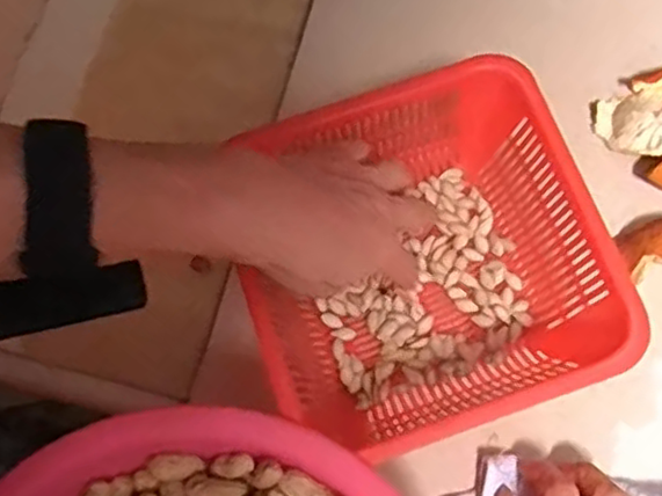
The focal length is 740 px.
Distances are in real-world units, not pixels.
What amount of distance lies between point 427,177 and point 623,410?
0.184 meters

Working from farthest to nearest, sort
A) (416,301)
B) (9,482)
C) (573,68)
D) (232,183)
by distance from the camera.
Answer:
(573,68)
(416,301)
(9,482)
(232,183)

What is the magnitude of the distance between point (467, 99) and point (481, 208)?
0.246ft

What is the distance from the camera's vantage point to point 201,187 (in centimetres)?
30.2

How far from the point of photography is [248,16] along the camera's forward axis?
0.542m

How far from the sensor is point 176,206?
301 mm

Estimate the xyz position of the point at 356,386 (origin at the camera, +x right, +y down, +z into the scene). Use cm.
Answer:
(1.5, 8.1, 43.2)

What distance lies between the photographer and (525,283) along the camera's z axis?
45.0 cm

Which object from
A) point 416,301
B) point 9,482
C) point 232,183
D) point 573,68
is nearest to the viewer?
point 232,183

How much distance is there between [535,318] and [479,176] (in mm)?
96

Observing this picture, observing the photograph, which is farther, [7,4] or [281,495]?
[7,4]

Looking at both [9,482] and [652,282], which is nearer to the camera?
[9,482]

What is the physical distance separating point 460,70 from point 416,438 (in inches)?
7.89

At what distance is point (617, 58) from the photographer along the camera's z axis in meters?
0.502

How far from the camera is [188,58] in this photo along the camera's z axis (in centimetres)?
53.2

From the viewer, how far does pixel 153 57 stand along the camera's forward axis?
534 mm

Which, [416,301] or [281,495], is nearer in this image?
[281,495]

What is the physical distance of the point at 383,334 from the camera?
1.453 feet

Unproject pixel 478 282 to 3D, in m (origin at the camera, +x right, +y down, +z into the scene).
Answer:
(0.090, 0.021, 0.451)

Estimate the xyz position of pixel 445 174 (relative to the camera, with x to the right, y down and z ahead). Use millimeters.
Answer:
(73, -47, 472)

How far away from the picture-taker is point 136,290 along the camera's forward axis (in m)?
0.348

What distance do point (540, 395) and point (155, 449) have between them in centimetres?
19.2

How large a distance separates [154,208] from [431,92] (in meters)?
0.186
